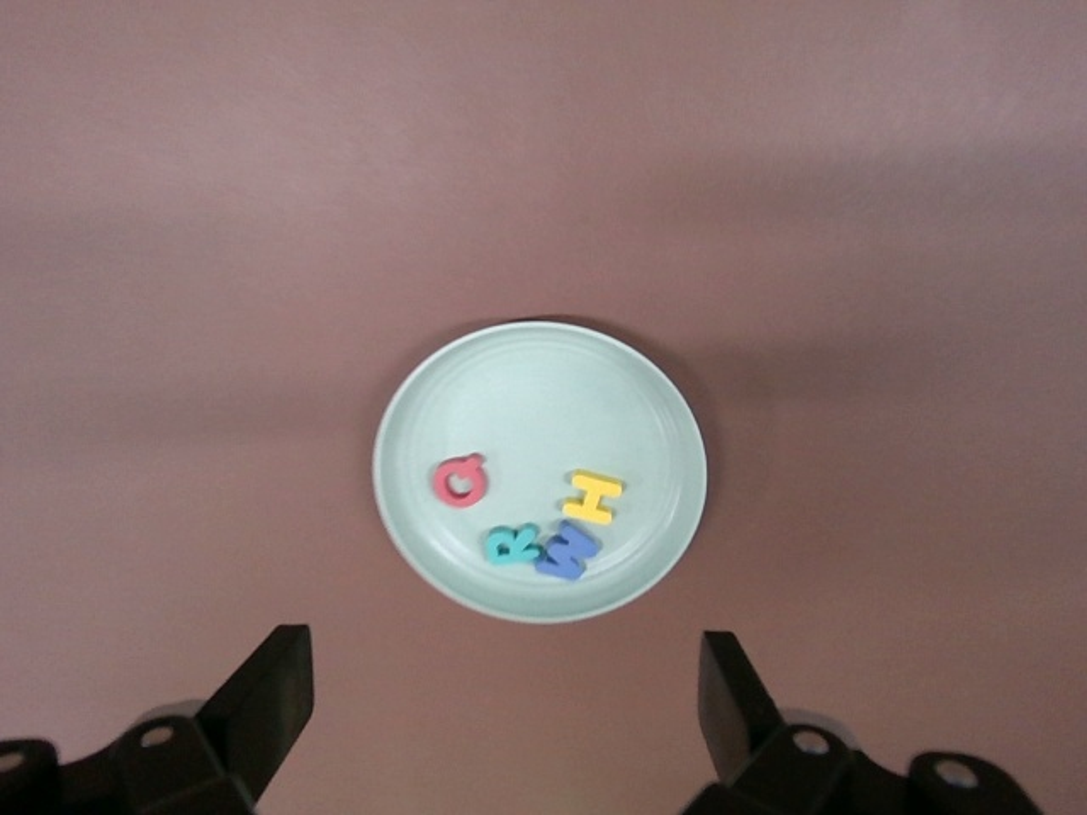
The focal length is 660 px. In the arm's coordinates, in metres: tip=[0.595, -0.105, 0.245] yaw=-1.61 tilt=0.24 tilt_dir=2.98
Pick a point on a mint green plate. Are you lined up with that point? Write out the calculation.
Mint green plate: at (552, 399)
Where the gripper would land: (543, 387)
Gap right in the image ≈ 0.006 m
Gap up in the image ≈ -0.008 m
Image right, in the arm's axes = (cos(yaw), sin(yaw)) = (cos(-1.61), sin(-1.61)) = (-0.039, -0.999)
Image up, in the arm's axes = (-sin(yaw), cos(yaw)) = (0.999, -0.039)
Move = gap right · image right + gap up · image up = 0.006 · (-0.039, -0.999) + (-0.008) · (0.999, -0.039) = (-0.008, -0.006) m
Goal = tip + move = (0.595, -0.105) + (-0.008, -0.006) = (0.587, -0.111) m
Distance to move = √((-0.008)² + (-0.006)²) = 0.010 m
Lined up (within 0.02 m)? 0.010 < 0.02, so yes
